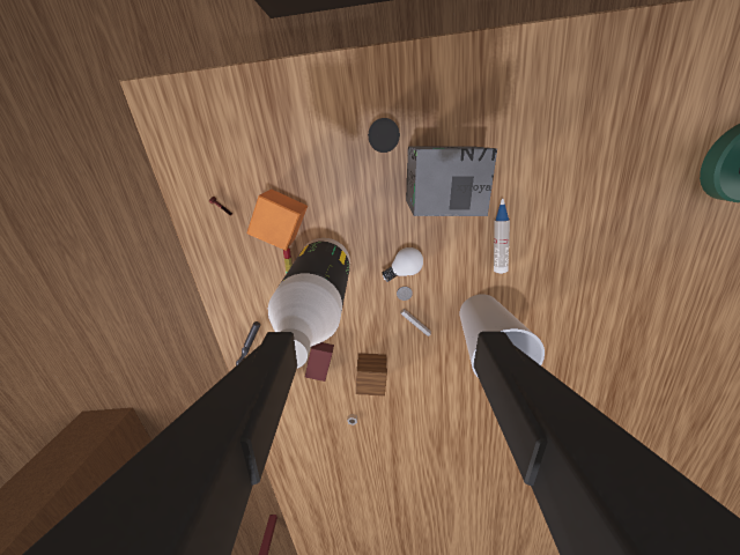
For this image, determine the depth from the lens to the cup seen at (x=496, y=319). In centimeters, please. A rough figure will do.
~36 cm
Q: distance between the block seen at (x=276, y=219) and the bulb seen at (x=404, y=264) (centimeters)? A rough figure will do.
~16 cm
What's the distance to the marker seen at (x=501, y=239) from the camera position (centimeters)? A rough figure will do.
~39 cm
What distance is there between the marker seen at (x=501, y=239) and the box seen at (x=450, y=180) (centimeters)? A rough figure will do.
~14 cm
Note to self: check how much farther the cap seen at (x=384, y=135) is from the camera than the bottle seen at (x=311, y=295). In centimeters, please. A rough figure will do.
~6 cm
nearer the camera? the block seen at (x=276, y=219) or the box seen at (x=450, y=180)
the box
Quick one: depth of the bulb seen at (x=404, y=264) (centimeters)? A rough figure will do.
~39 cm
